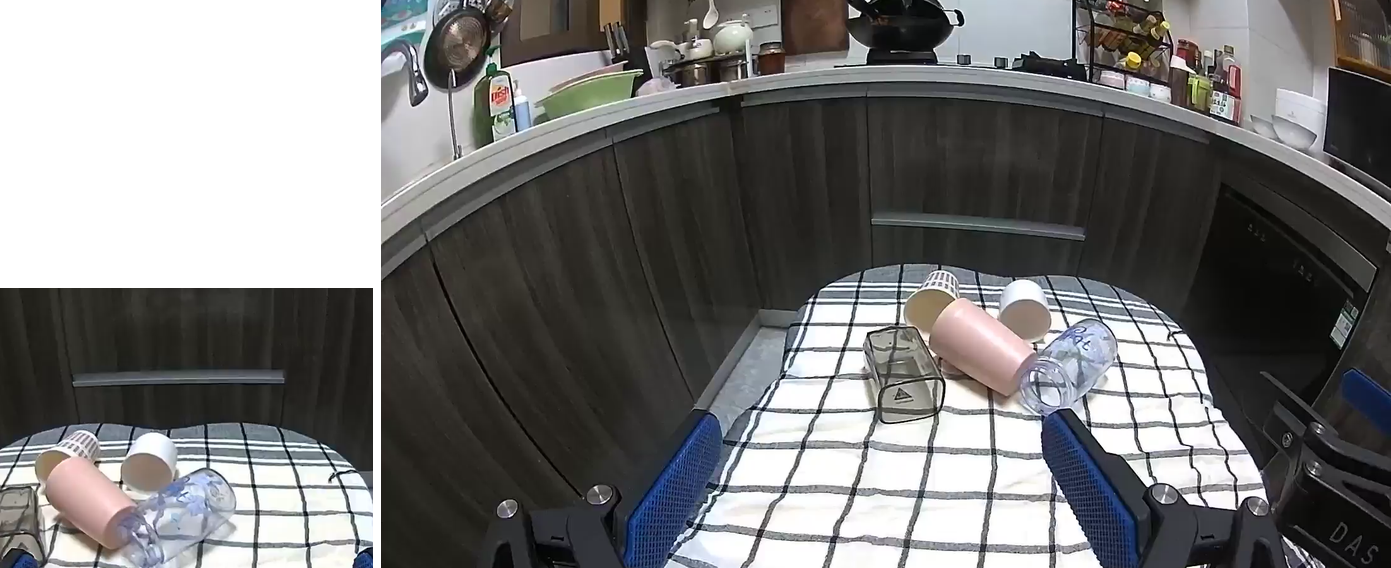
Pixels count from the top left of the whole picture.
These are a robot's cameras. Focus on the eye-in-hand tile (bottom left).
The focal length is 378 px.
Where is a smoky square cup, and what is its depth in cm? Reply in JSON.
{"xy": [12, 526], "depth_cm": 37.1}
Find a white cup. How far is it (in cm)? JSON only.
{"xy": [150, 461], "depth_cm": 46.6}
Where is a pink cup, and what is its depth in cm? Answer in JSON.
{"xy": [92, 504], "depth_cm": 39.6}
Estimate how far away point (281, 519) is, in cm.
44.7
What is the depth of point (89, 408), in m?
1.070
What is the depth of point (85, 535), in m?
0.429
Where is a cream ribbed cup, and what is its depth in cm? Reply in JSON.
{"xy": [67, 455], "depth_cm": 46.1}
